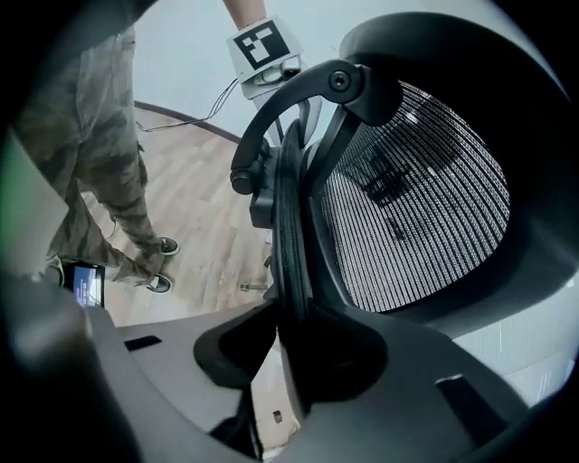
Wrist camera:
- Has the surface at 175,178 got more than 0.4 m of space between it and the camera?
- yes
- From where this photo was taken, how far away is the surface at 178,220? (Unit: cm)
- 80.2 cm
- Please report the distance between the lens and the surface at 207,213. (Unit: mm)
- 947 mm
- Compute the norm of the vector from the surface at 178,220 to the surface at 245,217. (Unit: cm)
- 52.0 cm
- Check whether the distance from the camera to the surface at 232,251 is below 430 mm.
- no
